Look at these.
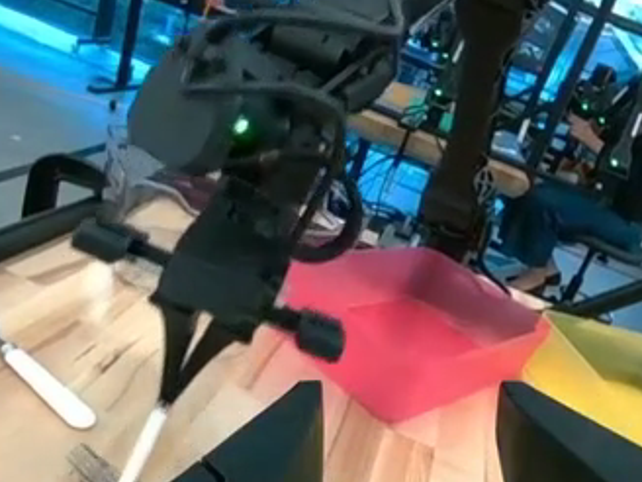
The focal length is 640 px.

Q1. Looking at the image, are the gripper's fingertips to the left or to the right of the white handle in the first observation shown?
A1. right

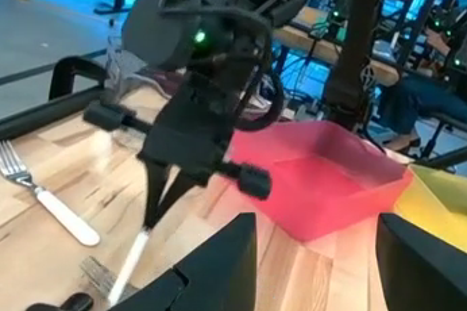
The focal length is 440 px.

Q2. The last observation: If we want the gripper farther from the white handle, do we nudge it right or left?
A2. right

